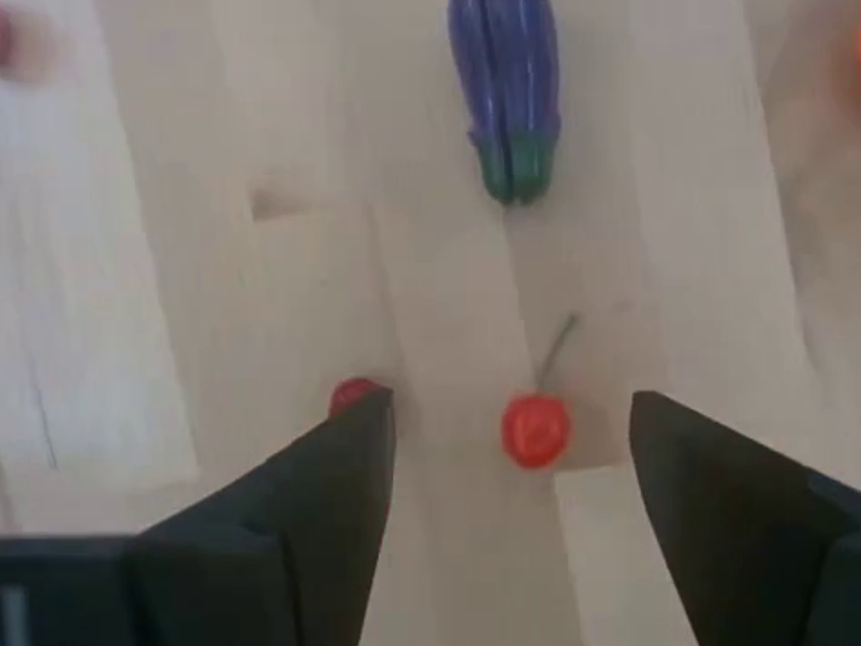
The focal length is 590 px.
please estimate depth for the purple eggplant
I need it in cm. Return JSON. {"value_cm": 18.0}
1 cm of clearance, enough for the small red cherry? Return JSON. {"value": false}
